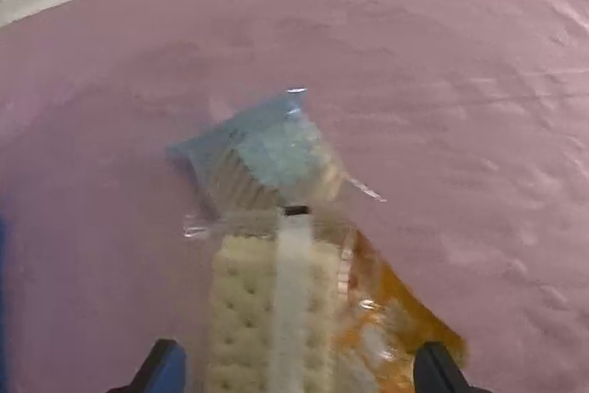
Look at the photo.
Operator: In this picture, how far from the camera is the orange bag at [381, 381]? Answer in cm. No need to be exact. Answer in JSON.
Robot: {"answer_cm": 15}
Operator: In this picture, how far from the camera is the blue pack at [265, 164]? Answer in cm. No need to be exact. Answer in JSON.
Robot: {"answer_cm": 18}
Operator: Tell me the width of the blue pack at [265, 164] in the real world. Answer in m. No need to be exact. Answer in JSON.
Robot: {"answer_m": 0.06}
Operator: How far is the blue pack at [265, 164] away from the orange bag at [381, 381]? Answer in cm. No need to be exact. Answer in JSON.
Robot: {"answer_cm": 10}
